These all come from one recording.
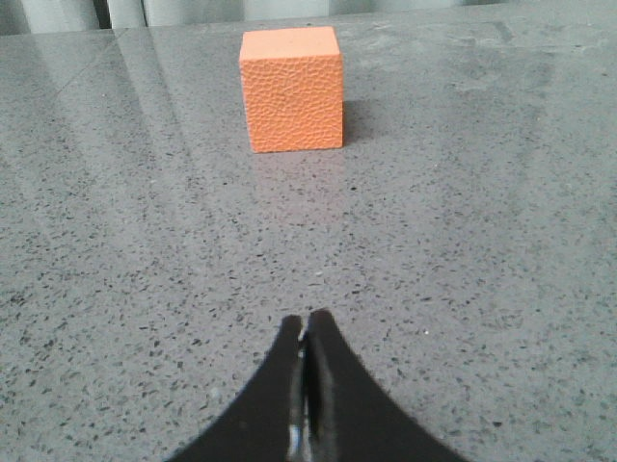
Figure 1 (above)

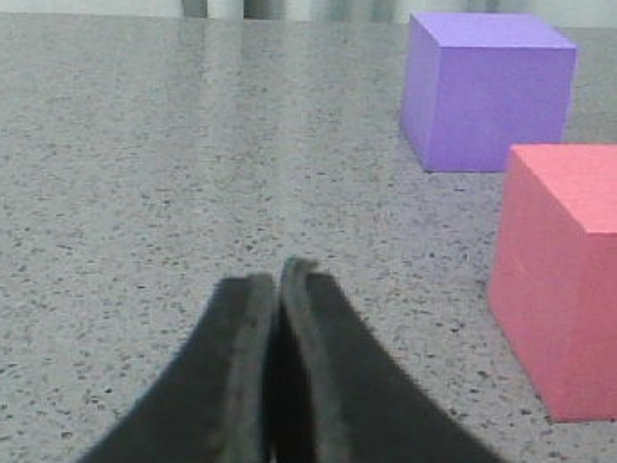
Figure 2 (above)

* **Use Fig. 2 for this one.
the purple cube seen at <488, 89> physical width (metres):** 0.081
